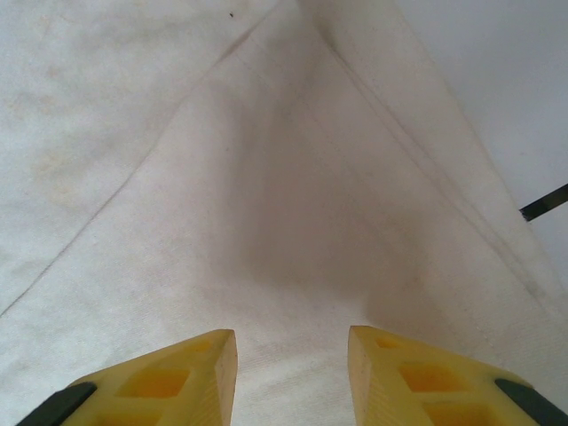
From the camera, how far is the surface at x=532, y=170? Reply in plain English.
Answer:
3.6 inches, roughly.
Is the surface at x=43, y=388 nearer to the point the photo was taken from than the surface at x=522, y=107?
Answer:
no
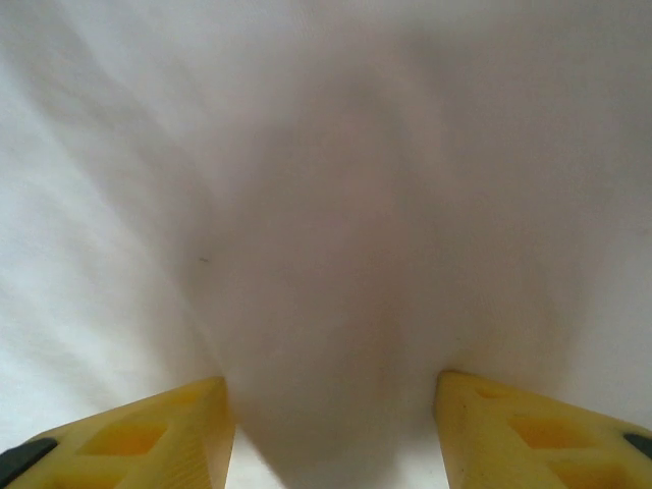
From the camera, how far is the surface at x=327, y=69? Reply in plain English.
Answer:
3.3 inches, roughly.
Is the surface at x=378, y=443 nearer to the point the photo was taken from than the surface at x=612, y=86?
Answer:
no
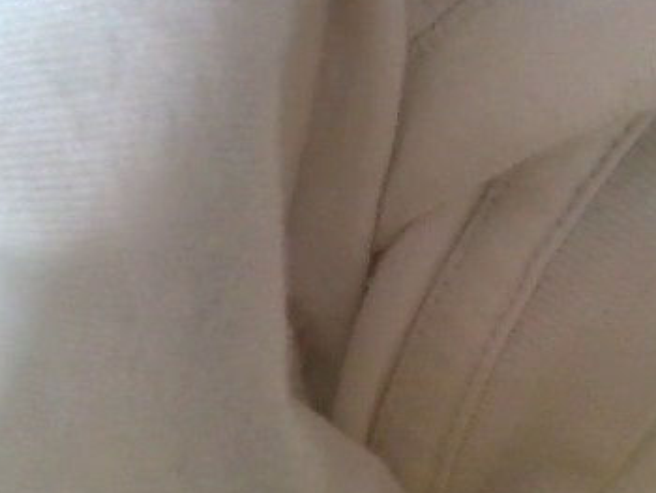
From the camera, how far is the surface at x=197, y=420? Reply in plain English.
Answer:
2.4 inches, roughly.
